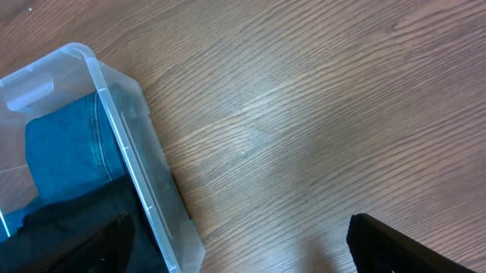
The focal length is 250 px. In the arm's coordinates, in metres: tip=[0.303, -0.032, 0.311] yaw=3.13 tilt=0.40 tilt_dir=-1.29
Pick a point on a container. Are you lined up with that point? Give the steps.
Container: at (68, 74)
Where the gripper would land: (265, 147)
Offset right in the picture ≈ -0.288 m
Offset up in the picture ≈ 0.113 m
Picture right, in the arm's axes = (cos(yaw), sin(yaw)) = (cos(3.13), sin(3.13)) = (-1.000, 0.012)
Picture up, in the arm's axes = (-sin(yaw), cos(yaw)) = (-0.012, -1.000)
Move = offset right * picture right + offset up * picture up = -0.288 * (-1.000, 0.012) + 0.113 * (-0.012, -1.000) = (0.287, -0.116) m
Target = tip + move = (0.303, -0.032) + (0.287, -0.116) = (0.590, -0.148) m
Length of the move = sqrt(0.287^2 + (-0.116)^2) = 0.310 m
Lined up (within 0.02 m)? 0.310 >= 0.02, so no
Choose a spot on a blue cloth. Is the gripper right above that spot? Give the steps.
Blue cloth: at (73, 156)
Where the gripper would land: (265, 147)
Offset right in the picture ≈ -0.296 m
Offset up in the picture ≈ -0.011 m
Picture right, in the arm's axes = (cos(yaw), sin(yaw)) = (cos(3.13), sin(3.13)) = (-1.000, 0.012)
Picture up, in the arm's axes = (-sin(yaw), cos(yaw)) = (-0.012, -1.000)
Move = offset right * picture right + offset up * picture up = -0.296 * (-1.000, 0.012) + (-0.011) * (-0.012, -1.000) = (0.296, 0.007) m
Target = tip + move = (0.303, -0.032) + (0.296, 0.007) = (0.599, -0.025) m
Length of the move = sqrt(0.296^2 + 0.007^2) = 0.296 m
Lined up (within 0.02 m)? 0.296 >= 0.02, so no
